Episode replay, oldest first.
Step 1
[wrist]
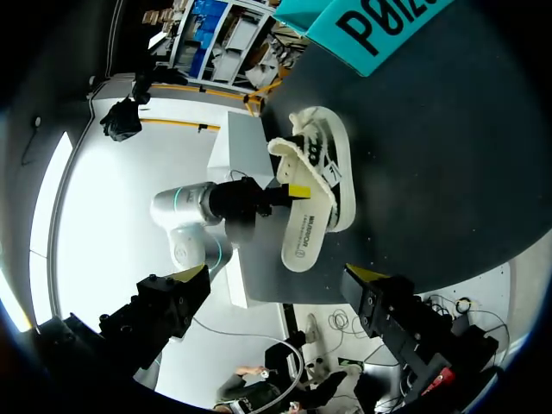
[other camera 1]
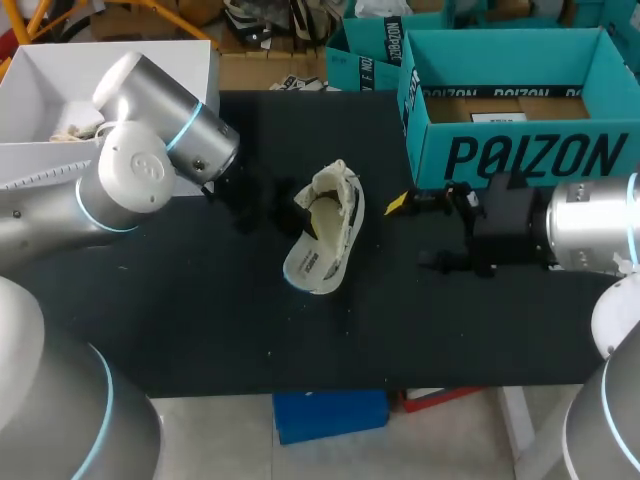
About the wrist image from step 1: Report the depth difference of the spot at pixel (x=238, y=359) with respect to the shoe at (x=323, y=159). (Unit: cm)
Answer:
93.2 cm more distance.
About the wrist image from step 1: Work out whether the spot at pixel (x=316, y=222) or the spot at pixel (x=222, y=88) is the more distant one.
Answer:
The spot at pixel (x=222, y=88) is further away.
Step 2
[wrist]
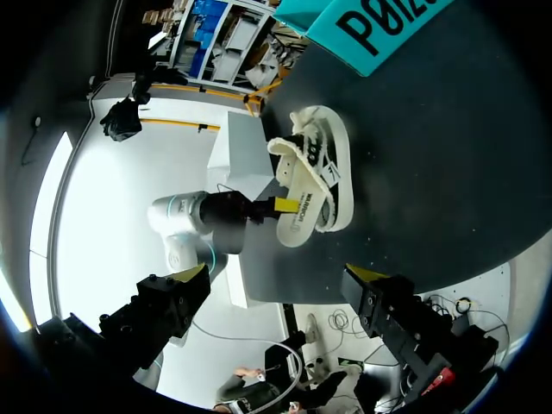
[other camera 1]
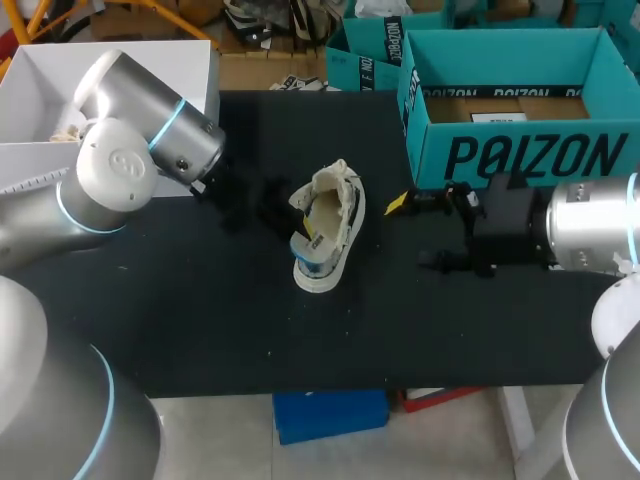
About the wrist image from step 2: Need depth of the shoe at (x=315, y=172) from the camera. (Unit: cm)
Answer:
It's roughly 27.0 cm from the lens.
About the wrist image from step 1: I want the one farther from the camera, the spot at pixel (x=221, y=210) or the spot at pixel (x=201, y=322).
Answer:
The farther one is the spot at pixel (x=201, y=322).
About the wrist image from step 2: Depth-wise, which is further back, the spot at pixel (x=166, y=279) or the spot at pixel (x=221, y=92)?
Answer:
I think the spot at pixel (x=221, y=92).
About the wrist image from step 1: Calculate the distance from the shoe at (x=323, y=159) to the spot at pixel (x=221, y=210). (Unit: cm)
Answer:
roughly 20.5 cm
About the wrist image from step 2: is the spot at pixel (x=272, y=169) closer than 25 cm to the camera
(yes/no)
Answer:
No.
